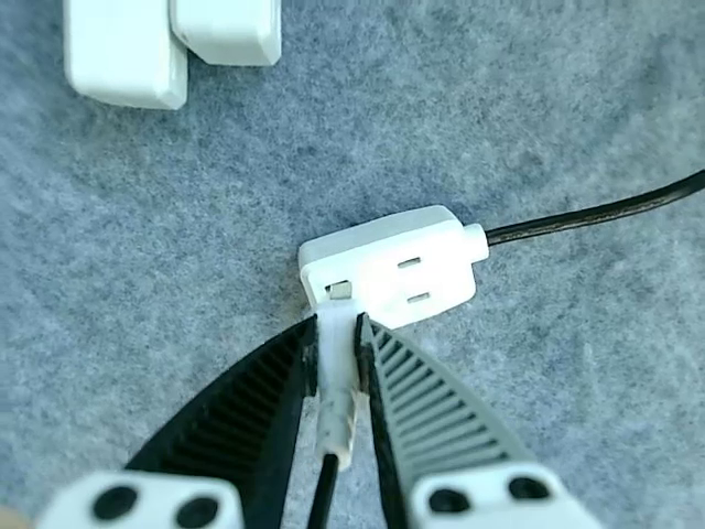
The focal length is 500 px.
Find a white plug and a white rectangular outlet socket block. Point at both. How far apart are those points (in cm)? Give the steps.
White plug: pixel (404, 263), depth ≈ 13.5 cm
White rectangular outlet socket block: pixel (126, 60), depth ≈ 10.6 cm
Difference in the image plane ≈ 7.6 cm
Depth difference = 13.5 − 10.6 = 2.9 cm
Straight-line distance = √(difference in the image plane² + depth difference²) = √(7.6² + 2.9²) = 8.1 cm
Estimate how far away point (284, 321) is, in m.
0.16
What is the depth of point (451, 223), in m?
0.13
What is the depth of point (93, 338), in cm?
15.3
